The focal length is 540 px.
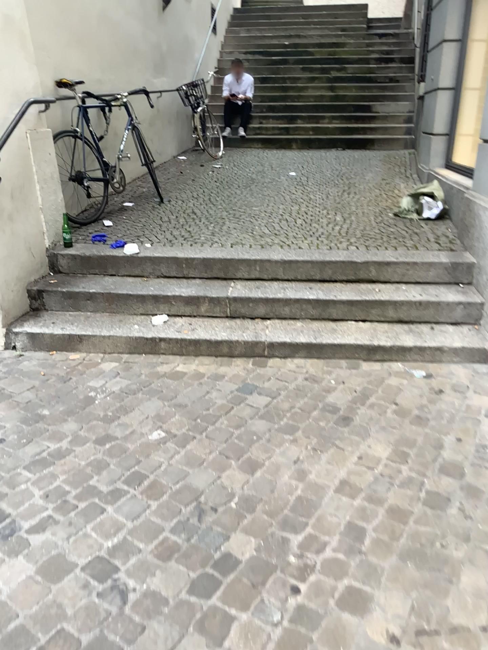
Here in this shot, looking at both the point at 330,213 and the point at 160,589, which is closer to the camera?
the point at 160,589

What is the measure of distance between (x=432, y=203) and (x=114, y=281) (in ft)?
8.47

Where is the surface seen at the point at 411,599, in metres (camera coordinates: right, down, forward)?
(0.48, 0.79, 1.51)

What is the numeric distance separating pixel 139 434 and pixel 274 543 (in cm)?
81

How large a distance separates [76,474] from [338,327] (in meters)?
1.62

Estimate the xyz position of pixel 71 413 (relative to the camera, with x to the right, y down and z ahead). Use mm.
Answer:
(-784, 438, 2447)

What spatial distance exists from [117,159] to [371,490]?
3690mm

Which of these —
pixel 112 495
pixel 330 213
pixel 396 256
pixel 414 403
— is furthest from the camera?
pixel 330 213

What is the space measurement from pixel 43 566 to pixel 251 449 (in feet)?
2.84

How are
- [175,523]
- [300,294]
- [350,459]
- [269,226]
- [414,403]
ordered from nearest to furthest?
[175,523]
[350,459]
[414,403]
[300,294]
[269,226]

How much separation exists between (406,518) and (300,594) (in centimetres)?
49

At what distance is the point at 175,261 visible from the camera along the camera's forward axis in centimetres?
340

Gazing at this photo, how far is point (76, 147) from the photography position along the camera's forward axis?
4.03 meters

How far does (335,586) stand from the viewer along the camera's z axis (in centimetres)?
156

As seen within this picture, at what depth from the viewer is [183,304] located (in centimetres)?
322

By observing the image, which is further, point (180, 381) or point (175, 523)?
point (180, 381)

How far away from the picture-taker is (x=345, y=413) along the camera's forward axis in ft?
7.97

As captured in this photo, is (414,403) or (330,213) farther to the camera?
(330,213)

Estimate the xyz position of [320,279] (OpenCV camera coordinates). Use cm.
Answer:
(48, -24, 335)

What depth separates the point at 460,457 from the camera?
213 centimetres

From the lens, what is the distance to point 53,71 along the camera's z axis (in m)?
3.68

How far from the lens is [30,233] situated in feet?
10.6

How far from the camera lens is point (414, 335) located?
2947 millimetres
